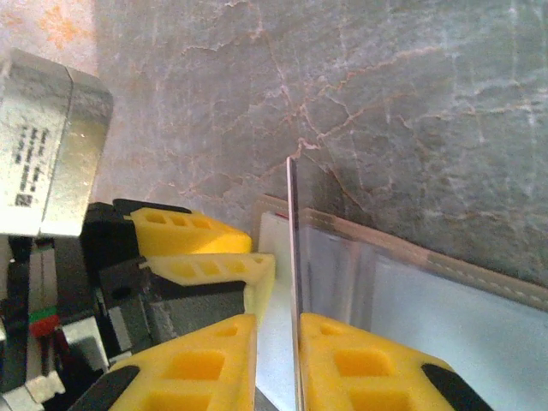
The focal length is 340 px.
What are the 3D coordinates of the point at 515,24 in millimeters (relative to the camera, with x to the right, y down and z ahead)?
(61, -46, 86)

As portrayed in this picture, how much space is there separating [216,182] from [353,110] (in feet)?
0.388

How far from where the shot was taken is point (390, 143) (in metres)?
0.117

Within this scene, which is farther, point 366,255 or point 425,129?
point 366,255

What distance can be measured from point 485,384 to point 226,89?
0.604 ft

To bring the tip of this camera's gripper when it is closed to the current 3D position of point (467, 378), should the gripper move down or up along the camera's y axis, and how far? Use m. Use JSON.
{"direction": "down", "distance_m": 0.020}

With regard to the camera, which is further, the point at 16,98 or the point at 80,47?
the point at 80,47

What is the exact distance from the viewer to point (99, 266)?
14.0 centimetres

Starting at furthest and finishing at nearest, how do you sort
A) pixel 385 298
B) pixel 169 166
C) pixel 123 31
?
pixel 123 31, pixel 169 166, pixel 385 298

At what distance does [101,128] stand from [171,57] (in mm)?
202

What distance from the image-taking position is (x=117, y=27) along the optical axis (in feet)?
1.217

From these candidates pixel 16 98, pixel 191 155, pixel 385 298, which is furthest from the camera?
pixel 191 155

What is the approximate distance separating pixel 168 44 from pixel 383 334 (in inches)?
10.02

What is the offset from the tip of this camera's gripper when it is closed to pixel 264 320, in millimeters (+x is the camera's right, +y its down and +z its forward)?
(-7, 28, 86)

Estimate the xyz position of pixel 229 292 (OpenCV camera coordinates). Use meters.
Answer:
(-0.017, 0.032, 0.120)

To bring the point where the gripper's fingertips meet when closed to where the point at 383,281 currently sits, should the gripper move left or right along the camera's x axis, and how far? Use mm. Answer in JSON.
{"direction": "right", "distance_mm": 39}

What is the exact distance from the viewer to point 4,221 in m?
0.080

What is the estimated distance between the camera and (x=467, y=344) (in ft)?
0.336

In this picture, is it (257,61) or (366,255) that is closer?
(366,255)

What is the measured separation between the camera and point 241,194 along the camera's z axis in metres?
0.198

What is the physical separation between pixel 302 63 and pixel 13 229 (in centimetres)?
12.1

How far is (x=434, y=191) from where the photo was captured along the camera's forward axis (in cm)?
10.6

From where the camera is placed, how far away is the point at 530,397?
0.298ft

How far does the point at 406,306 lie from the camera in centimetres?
11.8

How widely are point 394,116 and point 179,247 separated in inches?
4.32

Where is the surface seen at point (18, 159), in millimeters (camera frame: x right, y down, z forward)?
(-61, -10, 77)

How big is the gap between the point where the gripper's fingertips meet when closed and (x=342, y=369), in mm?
25
